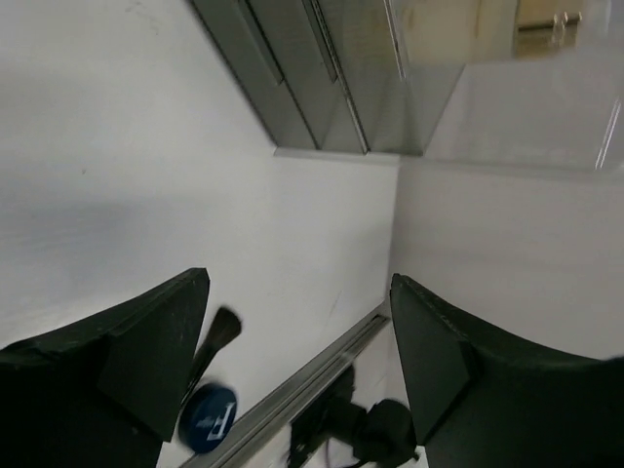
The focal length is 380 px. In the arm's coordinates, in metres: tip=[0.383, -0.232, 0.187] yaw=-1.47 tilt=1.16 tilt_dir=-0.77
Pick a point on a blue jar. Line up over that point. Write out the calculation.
Blue jar: at (208, 419)
Where the gripper would land: (58, 228)
Gap right in the image ≈ 0.089 m
Gap up in the image ≈ -0.195 m
Image right, in the arm's axes = (cos(yaw), sin(yaw)) = (cos(-1.47), sin(-1.47)) = (0.101, -0.995)
Image up, in the arm's axes = (-sin(yaw), cos(yaw)) = (0.995, 0.101)
Move = gap right * image right + gap up * image up = 0.089 * (0.101, -0.995) + (-0.195) * (0.995, 0.101) = (-0.185, -0.108) m
New position = tip + move = (0.383, -0.232) + (-0.185, -0.108) = (0.198, -0.340) m
Length of the move = sqrt((-0.185)^2 + (-0.108)^2) = 0.214 m
Lined up to begin with (within 0.02 m)? 0.214 >= 0.02, so no
